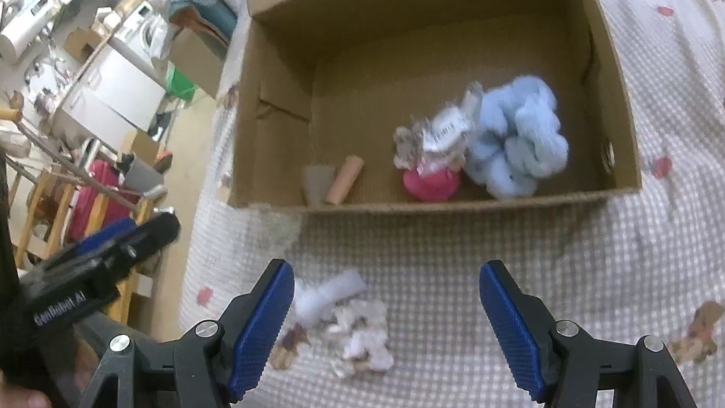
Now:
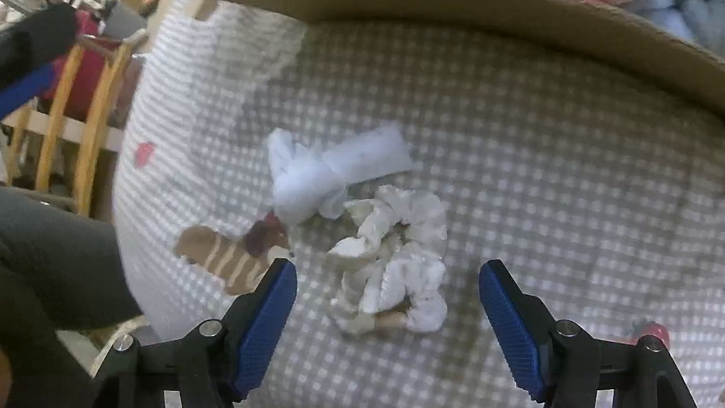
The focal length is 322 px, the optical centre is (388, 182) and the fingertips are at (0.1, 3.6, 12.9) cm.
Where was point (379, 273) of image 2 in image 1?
[349, 339]
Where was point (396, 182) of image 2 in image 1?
[359, 297]
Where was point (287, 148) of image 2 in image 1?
[300, 287]
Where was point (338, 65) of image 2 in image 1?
[321, 239]
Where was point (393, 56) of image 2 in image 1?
[349, 230]
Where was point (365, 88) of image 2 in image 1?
[337, 250]
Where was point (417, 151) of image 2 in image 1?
[368, 279]
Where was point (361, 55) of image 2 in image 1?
[332, 232]
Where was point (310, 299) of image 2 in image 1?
[322, 366]
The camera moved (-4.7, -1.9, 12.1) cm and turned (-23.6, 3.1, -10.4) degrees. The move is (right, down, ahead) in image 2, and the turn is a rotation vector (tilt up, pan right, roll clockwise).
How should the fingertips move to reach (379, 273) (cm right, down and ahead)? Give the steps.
In image 1: (349, 339)
Lens distortion: too large to triangulate
Depth by eye ≈ 10.9 cm
Right of the camera = (x - centre x) · depth / focal length = (379 - 388) · 10.9 / 322 = -0.3 cm
Down from the camera = (y - centre y) · depth / focal length = (273 - 182) · 10.9 / 322 = 3.1 cm
From the fingertips = (right, down, depth) - fingertips = (-0.3, 3.1, 10.9) - (0.1, 3.6, 12.9) = (-0.4, -0.5, -2.0) cm
Between the fingers? yes
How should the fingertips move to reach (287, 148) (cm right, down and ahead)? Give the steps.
In image 1: (300, 287)
Lens distortion: too large to triangulate
Depth by eye ≈ 14.6 cm
Right of the camera ≈ -4.8 cm
Down from the camera ≈ -1.6 cm
From the fingertips = (right, down, depth) - fingertips = (-4.8, -1.6, 14.6) - (0.1, 3.6, 12.9) = (-4.9, -5.2, 1.7) cm
Between the fingers? no
